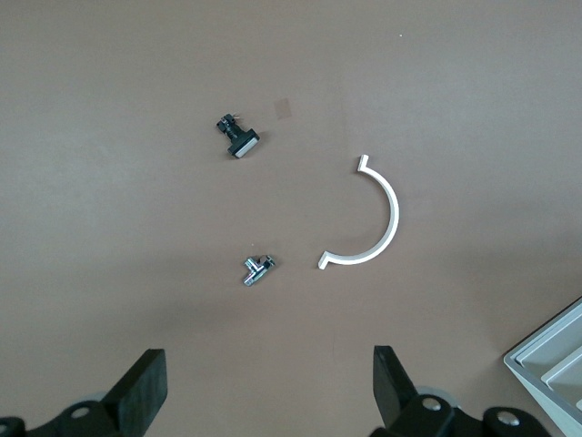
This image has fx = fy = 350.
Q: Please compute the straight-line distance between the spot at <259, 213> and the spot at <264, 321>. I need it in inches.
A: 7.3
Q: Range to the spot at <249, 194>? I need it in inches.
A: 22.5
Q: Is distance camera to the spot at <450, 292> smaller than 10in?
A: No
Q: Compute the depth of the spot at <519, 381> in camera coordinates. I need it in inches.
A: 24.2
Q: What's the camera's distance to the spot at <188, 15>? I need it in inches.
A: 21.2
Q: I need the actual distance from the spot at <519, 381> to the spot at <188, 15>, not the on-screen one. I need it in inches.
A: 32.4
